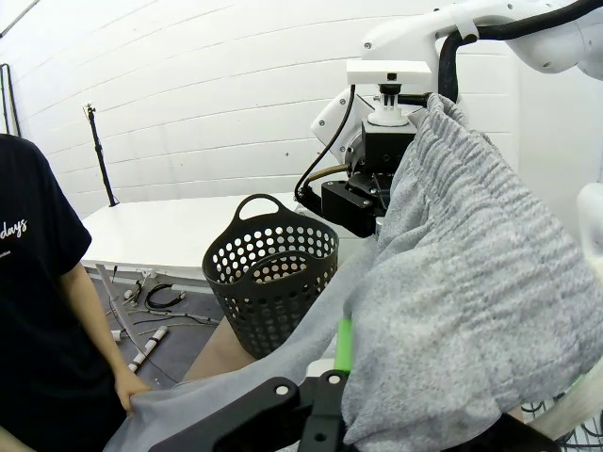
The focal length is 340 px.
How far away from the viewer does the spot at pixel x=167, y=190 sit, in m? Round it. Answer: Roughly 2.05 metres.
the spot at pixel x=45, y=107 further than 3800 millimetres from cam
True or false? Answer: false
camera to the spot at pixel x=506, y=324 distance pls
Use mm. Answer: Roughly 71 millimetres.
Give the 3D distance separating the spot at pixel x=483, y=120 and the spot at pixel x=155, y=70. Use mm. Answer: The distance is about 1846 millimetres.
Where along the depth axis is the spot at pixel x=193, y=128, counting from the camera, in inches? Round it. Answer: The spot at pixel x=193, y=128 sits about 72 inches away.
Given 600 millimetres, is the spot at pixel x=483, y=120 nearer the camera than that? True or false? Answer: false
